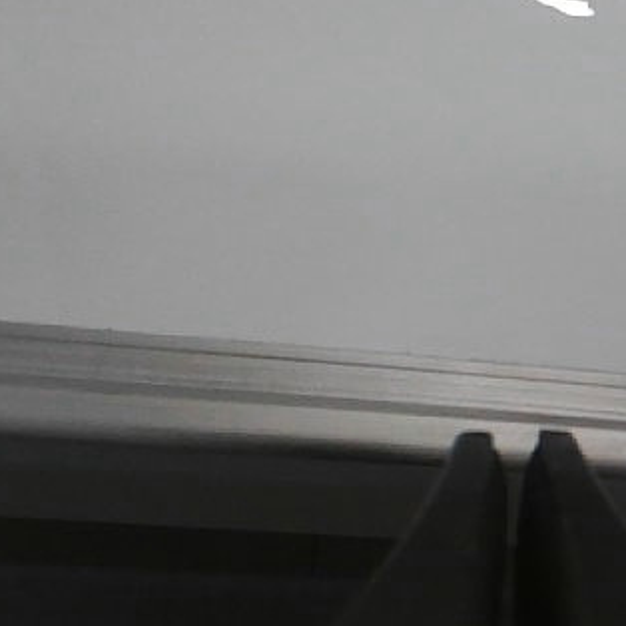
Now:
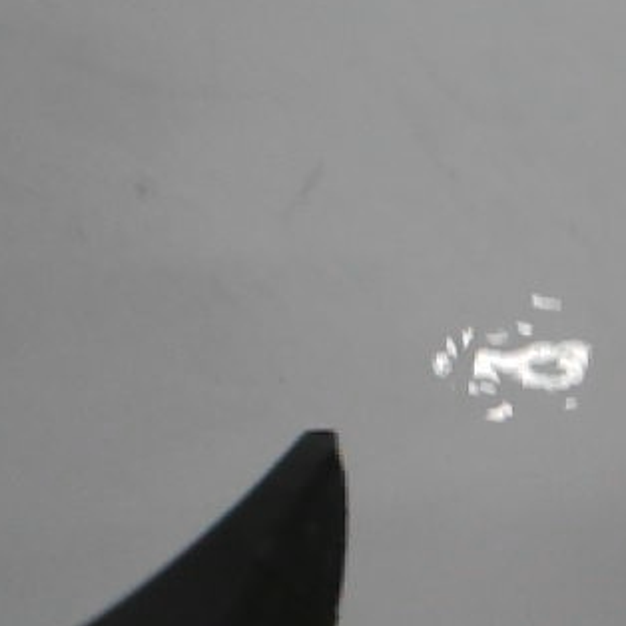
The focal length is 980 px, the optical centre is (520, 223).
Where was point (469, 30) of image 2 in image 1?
out of view
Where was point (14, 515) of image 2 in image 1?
[326, 65]
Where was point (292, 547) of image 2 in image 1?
on the gripper
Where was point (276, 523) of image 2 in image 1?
on the gripper
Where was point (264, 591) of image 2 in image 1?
on the gripper
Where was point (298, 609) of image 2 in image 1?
on the gripper
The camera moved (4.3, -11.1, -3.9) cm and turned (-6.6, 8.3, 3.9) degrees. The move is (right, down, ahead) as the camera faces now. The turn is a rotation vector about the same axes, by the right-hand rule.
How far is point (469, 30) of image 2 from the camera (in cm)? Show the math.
Same point in image 1: out of view, so can't triangulate
Estimated depth ≈ 24.6 cm
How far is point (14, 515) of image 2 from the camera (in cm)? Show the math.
Same point in image 1: (326, 65)
Lens distortion: too large to triangulate
Estimated depth ≈ 21.5 cm
